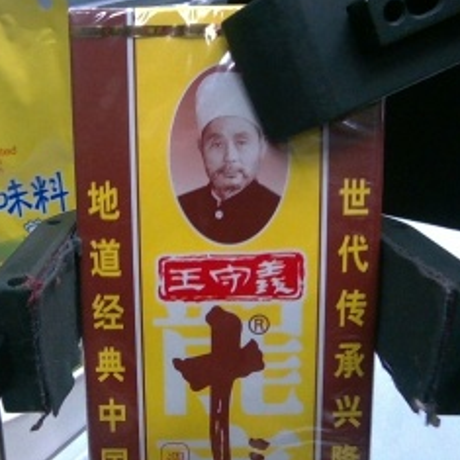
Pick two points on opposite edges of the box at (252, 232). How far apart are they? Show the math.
Actual size ≈ 5.3 cm
Endpoints: (79, 235), (378, 231)
Apparent size = √((378 - 79)² + (235 - 231)²) = 299 px
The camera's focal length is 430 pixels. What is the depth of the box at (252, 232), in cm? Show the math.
Depth = focal length · actual size / apparent size = 430 · 5.3 / 299 = 7.6 cm
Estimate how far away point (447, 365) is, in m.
0.063
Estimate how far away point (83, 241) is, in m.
0.076
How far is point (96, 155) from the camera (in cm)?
7.5
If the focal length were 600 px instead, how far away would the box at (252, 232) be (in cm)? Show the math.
Depth = focal length · actual size / apparent size = 600 · 5.3 / 299 = 10.6 cm
